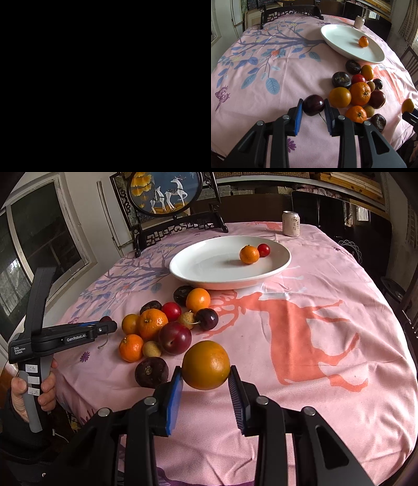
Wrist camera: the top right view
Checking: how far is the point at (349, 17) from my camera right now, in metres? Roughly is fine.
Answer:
0.90 metres
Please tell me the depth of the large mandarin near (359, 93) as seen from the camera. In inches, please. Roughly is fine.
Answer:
5 inches
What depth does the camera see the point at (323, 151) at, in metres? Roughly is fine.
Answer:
0.10 metres
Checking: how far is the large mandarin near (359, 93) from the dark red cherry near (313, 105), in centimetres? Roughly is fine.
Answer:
8 centimetres
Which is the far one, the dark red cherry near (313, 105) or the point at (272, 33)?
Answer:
The point at (272, 33)
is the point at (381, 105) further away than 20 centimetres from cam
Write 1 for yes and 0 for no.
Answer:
0
